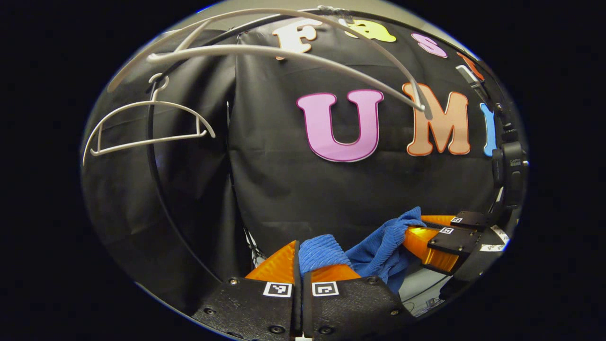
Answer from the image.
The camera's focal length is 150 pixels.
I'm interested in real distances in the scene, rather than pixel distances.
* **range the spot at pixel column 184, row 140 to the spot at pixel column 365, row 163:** 0.65 metres
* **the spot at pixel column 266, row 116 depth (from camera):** 0.58 metres
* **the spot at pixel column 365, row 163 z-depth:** 0.50 metres
